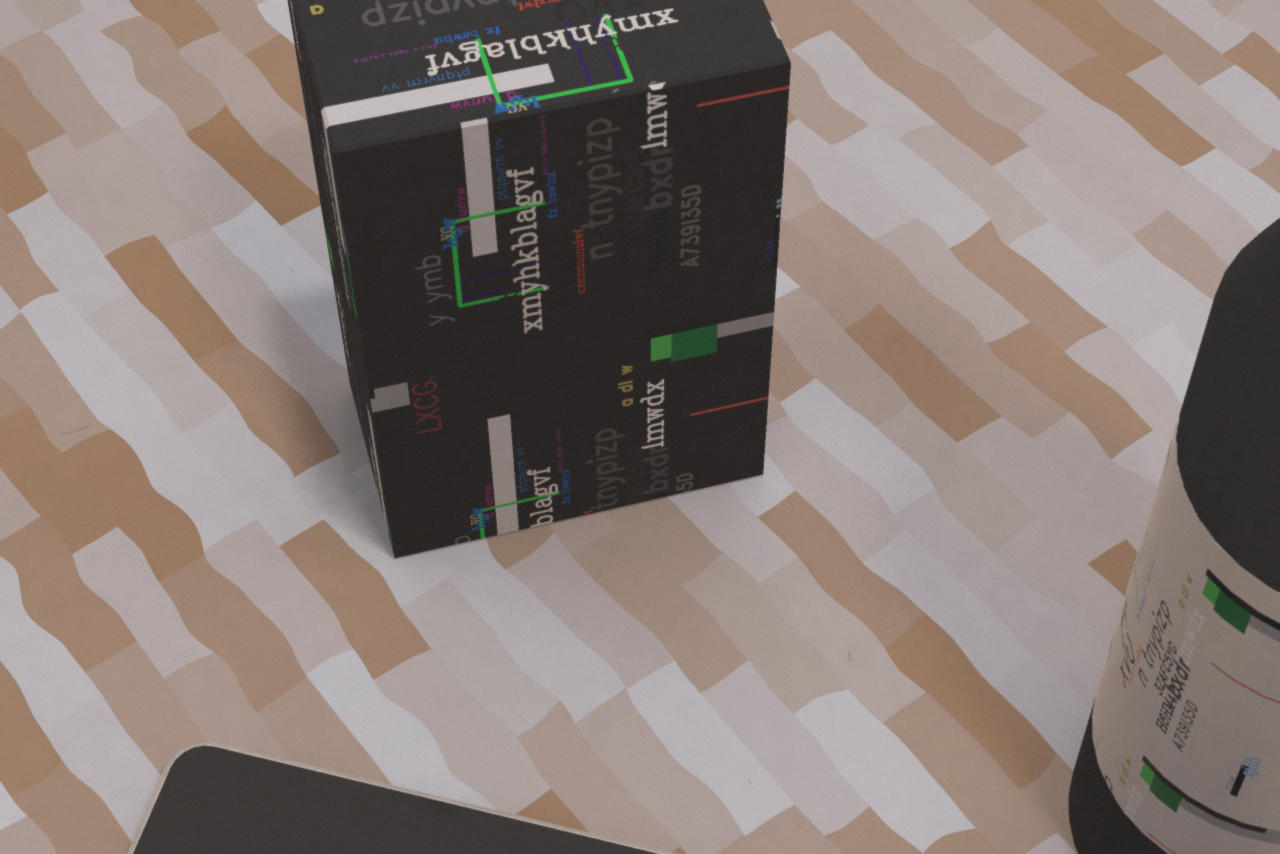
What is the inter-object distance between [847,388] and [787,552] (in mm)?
59

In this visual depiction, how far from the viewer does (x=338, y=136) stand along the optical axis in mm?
510

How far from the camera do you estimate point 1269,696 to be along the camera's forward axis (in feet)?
1.552

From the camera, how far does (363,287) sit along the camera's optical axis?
0.544 metres

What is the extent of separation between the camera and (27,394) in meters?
0.668

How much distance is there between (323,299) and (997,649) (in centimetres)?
22.1

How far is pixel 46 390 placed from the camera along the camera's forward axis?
0.668 metres

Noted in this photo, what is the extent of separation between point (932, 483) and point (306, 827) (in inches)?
7.68

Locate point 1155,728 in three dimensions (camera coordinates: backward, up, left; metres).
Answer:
(-0.511, -0.065, -0.112)

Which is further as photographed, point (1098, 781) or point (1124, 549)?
point (1124, 549)

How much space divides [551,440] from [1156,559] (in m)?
0.180

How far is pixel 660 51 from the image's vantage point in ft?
1.724

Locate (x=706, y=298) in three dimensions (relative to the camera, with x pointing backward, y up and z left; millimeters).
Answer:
(-582, 32, -16)

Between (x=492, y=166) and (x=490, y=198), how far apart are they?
0.40 inches

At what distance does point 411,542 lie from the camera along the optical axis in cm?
62.9

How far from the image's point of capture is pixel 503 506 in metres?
0.628

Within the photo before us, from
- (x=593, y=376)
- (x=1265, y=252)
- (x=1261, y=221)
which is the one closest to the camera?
(x=1265, y=252)

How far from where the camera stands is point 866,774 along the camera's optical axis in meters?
0.594

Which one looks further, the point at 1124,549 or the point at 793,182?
the point at 793,182

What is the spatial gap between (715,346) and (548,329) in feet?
0.156

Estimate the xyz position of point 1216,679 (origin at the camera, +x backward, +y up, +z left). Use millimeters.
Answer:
(-481, -51, -117)

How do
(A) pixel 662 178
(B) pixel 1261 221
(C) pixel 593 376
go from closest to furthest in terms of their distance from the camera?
(A) pixel 662 178 < (C) pixel 593 376 < (B) pixel 1261 221

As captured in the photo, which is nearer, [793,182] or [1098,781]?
[1098,781]
